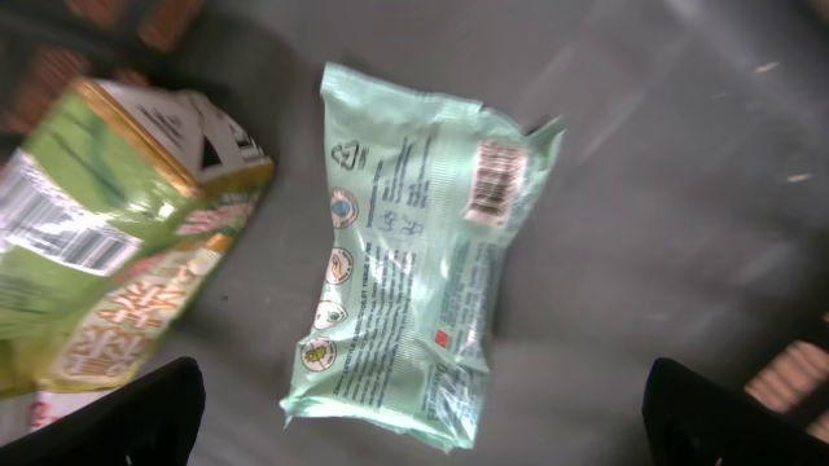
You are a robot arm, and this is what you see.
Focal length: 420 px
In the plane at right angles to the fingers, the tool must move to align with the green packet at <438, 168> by 0.8 cm to the right and 3.0 cm up.
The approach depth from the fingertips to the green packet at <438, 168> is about 6.6 cm.
